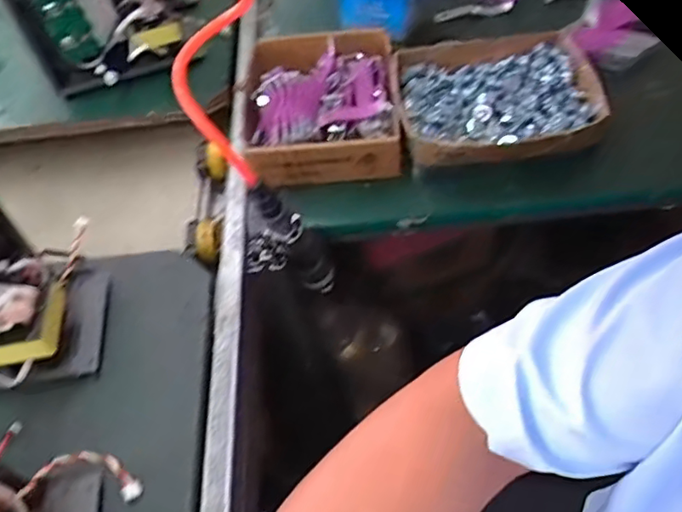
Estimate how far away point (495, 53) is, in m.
0.662
